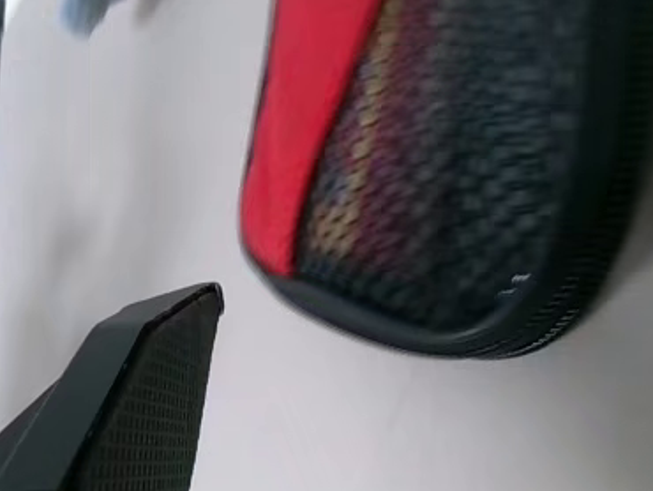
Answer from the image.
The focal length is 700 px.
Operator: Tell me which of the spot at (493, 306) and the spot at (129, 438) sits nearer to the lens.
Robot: The spot at (129, 438).
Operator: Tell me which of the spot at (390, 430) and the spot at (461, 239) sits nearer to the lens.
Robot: The spot at (461, 239).
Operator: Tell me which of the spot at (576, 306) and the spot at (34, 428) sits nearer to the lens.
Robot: The spot at (34, 428).
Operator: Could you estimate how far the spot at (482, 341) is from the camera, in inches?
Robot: 4 in.
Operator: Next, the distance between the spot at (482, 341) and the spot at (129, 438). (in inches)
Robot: 2 in.
